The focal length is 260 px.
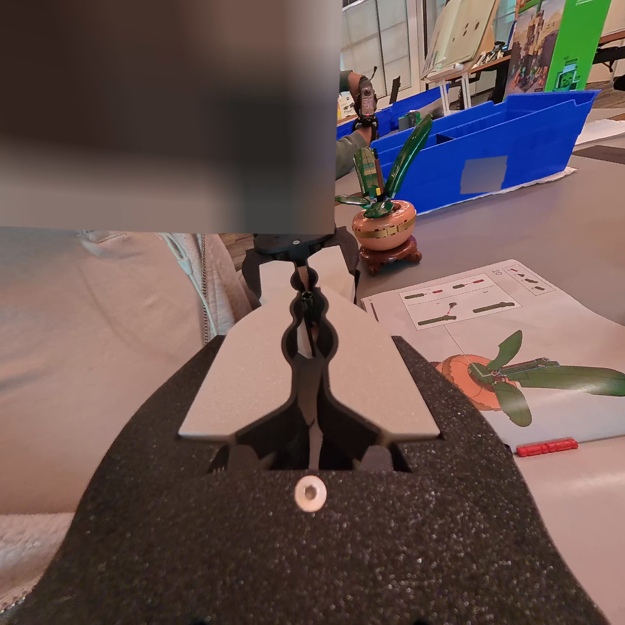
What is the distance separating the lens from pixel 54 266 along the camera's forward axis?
0.149 m

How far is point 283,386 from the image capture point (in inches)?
2.95

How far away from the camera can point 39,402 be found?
0.132m

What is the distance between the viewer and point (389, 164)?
0.567m

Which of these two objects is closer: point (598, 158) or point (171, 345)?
point (171, 345)

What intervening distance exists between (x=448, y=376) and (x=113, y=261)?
25.6 cm

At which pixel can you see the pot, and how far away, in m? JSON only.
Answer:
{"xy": [383, 225], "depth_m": 0.316}

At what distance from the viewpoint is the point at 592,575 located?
0.117 m

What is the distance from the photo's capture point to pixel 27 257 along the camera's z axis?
141 mm

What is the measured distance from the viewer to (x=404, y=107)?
1.297 metres

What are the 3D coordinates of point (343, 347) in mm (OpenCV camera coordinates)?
(11, 12, 89)

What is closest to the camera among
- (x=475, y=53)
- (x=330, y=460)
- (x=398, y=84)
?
(x=330, y=460)

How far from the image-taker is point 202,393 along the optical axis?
0.073m

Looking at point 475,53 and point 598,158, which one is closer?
point 598,158

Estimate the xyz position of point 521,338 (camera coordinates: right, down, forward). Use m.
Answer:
(0.173, 0.022, 0.217)

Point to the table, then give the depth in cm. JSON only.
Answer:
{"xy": [507, 230], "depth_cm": 35.1}

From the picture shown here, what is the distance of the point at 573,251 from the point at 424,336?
19.7cm

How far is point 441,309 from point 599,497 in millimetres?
169

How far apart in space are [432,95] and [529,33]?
0.714m
